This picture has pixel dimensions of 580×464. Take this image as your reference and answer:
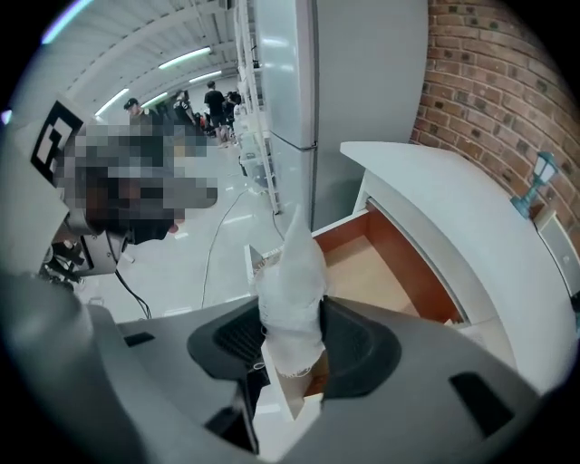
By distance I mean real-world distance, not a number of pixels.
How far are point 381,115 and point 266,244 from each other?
1003 mm

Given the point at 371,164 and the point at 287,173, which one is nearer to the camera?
the point at 371,164

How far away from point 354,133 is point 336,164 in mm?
119

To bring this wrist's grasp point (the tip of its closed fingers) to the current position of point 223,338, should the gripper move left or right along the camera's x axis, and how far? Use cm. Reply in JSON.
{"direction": "left", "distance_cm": 3.0}

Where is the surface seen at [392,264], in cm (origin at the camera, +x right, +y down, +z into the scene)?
(24.2, 8.1, 28.2)

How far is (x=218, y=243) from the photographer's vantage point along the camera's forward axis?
1.13 metres

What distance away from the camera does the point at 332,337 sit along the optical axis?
0.09 m

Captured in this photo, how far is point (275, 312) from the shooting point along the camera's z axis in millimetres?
94

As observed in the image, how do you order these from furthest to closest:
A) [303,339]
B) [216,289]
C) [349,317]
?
[216,289], [303,339], [349,317]

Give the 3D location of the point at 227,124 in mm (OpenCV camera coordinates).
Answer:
(-1832, -3045, 3178)

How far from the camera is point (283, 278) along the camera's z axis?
9.1 centimetres

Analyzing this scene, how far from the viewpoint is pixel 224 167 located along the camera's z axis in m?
2.19

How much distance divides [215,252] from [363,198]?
45.33 inches

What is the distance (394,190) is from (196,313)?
0.28m

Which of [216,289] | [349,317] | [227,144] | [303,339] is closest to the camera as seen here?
[349,317]

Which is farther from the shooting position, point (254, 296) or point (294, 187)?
point (294, 187)

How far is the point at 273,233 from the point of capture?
1.11 m

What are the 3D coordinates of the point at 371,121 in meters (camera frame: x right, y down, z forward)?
(0.263, -0.360, 0.349)

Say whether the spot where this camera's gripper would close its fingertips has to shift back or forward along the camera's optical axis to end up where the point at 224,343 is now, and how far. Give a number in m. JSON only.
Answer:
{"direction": "back", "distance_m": 0.048}

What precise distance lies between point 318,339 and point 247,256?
0.653 feet

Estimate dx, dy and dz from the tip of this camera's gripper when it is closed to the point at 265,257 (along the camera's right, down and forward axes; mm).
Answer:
(-54, 10, 203)

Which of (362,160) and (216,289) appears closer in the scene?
(362,160)

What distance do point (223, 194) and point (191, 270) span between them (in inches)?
40.27

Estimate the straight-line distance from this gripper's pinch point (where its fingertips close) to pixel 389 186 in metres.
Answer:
0.23

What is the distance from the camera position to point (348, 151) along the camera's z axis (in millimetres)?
197

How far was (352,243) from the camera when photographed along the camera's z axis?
0.37 m

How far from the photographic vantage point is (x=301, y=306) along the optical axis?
9.4 centimetres
